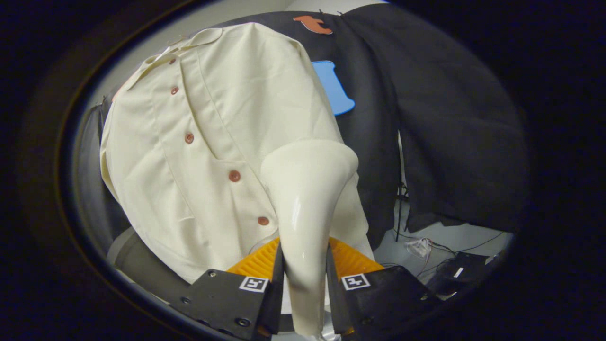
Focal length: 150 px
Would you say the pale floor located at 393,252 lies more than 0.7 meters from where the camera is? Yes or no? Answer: Yes.
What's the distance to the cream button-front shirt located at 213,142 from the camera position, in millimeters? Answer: Its depth is about 162 millimeters.
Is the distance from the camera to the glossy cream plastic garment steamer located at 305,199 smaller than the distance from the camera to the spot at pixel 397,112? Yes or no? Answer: Yes.
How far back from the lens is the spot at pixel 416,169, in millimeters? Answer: Maybe 811 millimeters.
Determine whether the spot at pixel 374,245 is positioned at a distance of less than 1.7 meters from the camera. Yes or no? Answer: Yes.
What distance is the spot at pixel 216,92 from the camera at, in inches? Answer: I'd estimate 6.1 inches.
